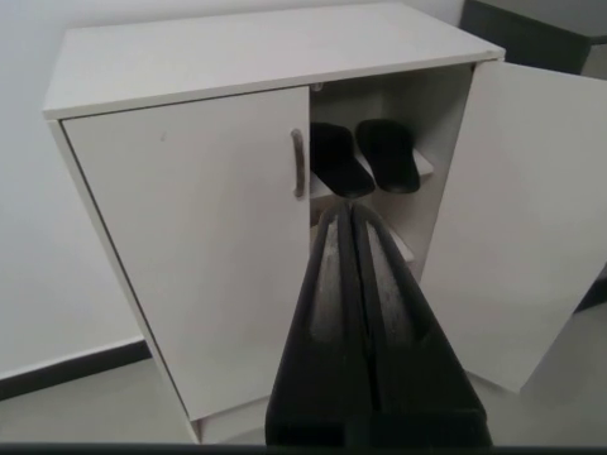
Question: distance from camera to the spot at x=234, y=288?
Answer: About 545 mm from the camera.

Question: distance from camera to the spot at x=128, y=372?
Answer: About 921 mm from the camera.

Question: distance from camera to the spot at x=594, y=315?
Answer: About 1056 mm from the camera.

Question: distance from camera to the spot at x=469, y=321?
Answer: About 704 mm from the camera.

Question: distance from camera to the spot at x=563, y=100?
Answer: About 447 mm from the camera.

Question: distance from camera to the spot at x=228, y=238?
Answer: About 488 mm from the camera.

